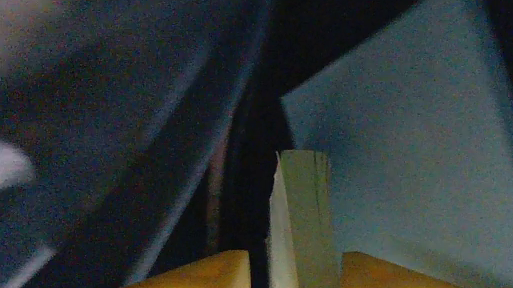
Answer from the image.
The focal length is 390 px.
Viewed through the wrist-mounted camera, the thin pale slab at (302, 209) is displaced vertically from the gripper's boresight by 0.015 m up.
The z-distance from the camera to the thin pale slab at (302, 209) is 0.091 m.
